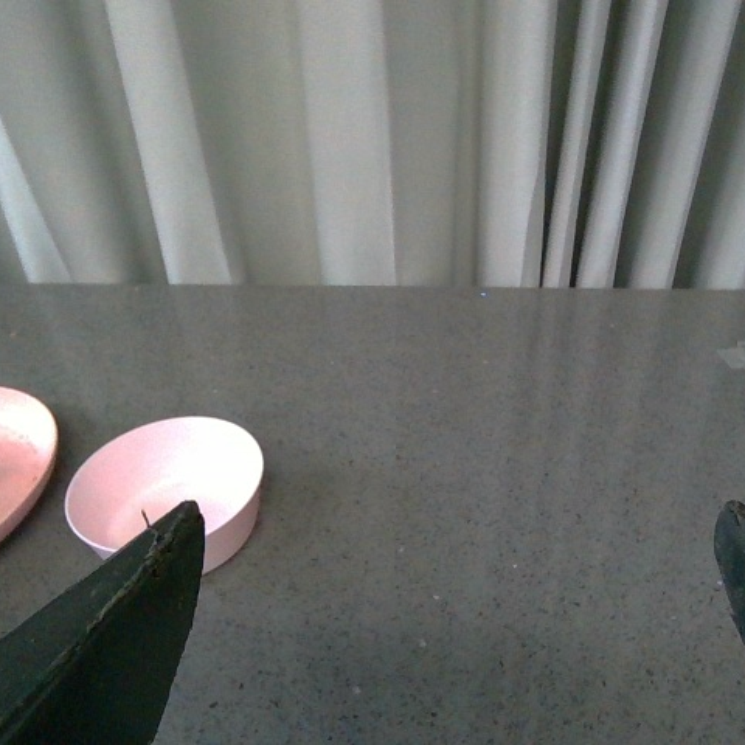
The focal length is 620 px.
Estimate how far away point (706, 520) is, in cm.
41.1
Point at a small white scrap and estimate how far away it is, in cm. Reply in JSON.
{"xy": [744, 356], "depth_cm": 59.4}
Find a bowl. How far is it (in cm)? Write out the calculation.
Location: (202, 458)
Opposite edges: (74, 476), (257, 501)
Size in pixels = √((257 − 74)² + (501 − 476)²) = 185 px
Physical size ≈ 12.0 cm
Depth = focal length × physical size ÷ size in pixels = 620 × 12.0 ÷ 185 = 40.2 cm
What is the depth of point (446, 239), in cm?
70.8
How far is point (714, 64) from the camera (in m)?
0.556
